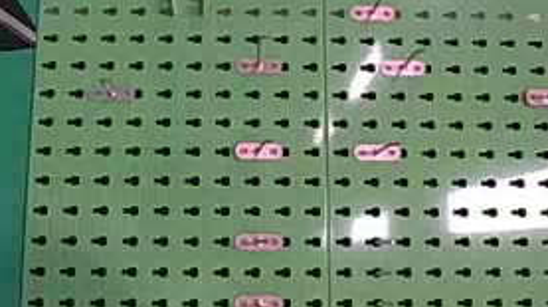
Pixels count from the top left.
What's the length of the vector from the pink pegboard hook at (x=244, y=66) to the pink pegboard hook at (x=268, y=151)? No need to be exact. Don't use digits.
One hundred fifty-seven millimetres
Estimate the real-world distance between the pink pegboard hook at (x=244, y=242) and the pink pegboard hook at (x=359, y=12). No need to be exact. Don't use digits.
Four hundred fifty-three millimetres
